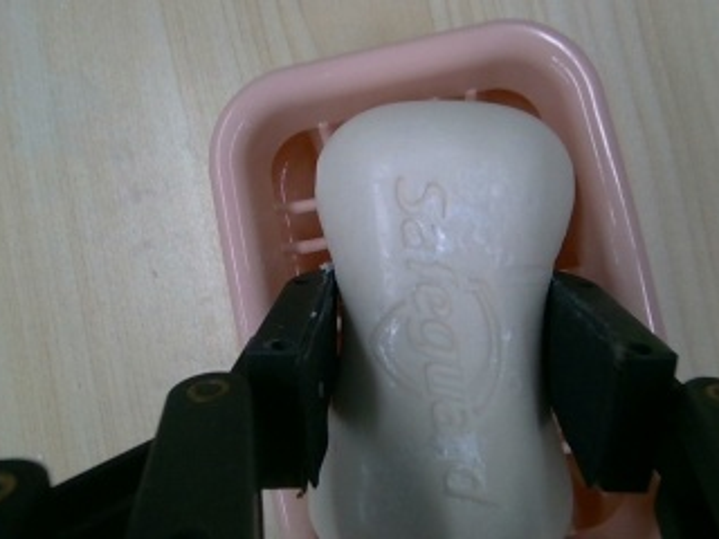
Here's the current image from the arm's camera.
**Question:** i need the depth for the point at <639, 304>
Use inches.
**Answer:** 3.8 in

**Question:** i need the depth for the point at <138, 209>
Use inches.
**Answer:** 5.5 in

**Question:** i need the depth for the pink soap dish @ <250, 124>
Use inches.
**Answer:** 4.1 in

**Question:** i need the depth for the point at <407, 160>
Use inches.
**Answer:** 3.0 in

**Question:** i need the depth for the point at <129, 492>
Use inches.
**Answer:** 2.6 in

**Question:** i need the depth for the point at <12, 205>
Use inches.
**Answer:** 5.7 in

